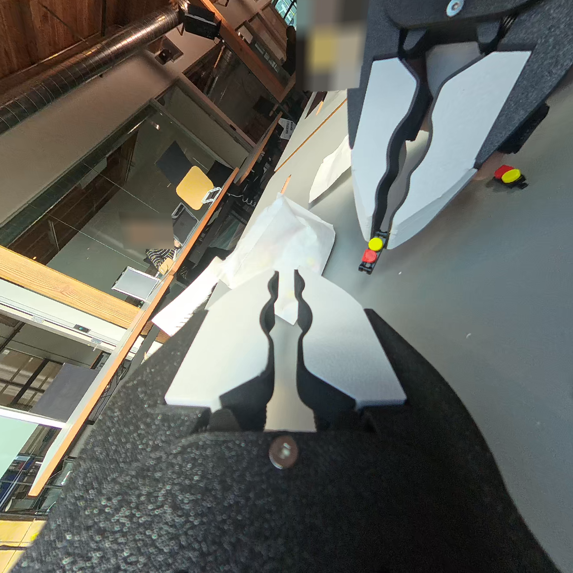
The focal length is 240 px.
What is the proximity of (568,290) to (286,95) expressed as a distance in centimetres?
451.3

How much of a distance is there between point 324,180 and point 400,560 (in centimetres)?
40.9

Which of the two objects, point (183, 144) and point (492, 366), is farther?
point (183, 144)

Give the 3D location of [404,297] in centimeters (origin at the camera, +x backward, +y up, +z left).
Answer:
(-16.7, -0.7, -8.2)

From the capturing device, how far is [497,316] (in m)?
0.12

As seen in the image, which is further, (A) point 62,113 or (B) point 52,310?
(A) point 62,113

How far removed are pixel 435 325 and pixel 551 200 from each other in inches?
3.49

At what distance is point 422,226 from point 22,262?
2648 millimetres

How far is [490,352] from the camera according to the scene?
11.4 cm

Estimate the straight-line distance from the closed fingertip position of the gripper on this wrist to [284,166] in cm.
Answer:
69.0

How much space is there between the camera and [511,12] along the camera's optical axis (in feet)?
0.30

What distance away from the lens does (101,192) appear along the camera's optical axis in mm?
3536

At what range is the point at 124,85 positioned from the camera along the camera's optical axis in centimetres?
407.9

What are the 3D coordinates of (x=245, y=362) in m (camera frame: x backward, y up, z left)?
(-0.074, -0.023, 0.013)

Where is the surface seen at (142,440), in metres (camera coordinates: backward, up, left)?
(-0.055, -0.035, 0.033)

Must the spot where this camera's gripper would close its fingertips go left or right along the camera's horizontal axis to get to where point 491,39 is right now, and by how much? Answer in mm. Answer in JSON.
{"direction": "right", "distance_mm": 83}

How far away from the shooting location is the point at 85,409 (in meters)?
1.23

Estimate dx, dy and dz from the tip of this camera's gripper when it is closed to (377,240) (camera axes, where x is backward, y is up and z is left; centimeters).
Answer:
(-0.4, 1.9, -5.7)

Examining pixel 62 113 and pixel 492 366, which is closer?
pixel 492 366

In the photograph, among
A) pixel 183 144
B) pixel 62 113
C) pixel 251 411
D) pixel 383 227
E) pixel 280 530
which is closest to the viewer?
pixel 280 530

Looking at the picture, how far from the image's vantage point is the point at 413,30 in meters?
0.11

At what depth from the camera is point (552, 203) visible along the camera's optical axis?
5.01 inches

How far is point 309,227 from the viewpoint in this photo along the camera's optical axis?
24.9cm

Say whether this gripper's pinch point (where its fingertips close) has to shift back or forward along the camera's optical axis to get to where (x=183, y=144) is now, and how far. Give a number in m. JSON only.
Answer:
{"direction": "forward", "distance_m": 4.489}

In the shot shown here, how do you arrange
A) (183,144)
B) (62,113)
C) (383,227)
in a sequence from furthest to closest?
(183,144), (62,113), (383,227)

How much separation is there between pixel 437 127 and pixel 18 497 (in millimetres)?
4385

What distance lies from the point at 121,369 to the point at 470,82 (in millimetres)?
1814
